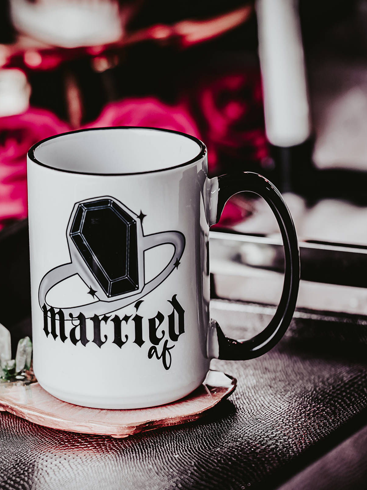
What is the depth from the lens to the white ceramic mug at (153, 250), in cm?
79.2
